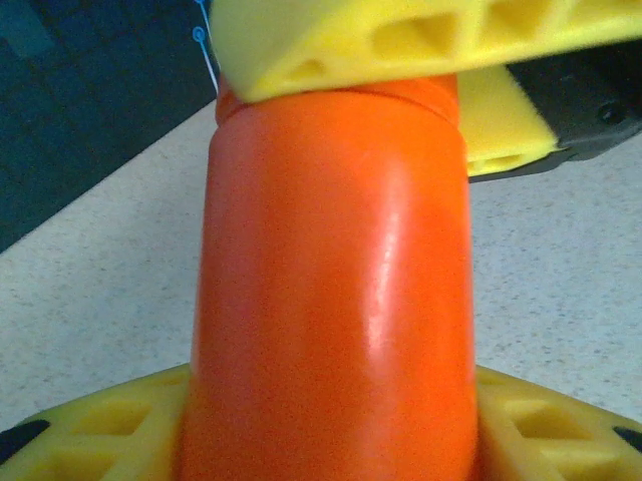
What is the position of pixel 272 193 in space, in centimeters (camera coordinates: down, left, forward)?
(-0.7, 0.7, 6.0)

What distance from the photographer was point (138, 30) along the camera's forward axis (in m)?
0.43

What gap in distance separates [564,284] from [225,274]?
1.091ft

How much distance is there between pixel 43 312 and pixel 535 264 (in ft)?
1.42

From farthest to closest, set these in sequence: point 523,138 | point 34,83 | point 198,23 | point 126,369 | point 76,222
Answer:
point 198,23 → point 76,222 → point 34,83 → point 126,369 → point 523,138

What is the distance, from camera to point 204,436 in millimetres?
60

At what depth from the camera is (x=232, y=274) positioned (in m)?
0.06

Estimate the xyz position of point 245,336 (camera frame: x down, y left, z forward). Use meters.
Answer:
(0.014, 0.011, 0.059)

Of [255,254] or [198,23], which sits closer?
[255,254]

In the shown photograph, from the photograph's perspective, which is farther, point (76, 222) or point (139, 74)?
point (139, 74)

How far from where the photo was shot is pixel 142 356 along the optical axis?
1.018 ft

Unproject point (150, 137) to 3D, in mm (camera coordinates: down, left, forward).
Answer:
(-129, 214, 489)

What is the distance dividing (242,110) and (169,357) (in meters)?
0.29

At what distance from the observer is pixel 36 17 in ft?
1.14

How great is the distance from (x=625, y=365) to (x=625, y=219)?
0.15m

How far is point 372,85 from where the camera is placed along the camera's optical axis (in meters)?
0.06

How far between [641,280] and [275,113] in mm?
368

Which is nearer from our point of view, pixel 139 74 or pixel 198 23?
pixel 139 74

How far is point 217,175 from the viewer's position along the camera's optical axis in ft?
0.22

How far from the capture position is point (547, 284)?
0.32m

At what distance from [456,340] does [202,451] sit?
4.4cm

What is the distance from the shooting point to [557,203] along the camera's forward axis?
370mm

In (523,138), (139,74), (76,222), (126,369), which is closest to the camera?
(523,138)
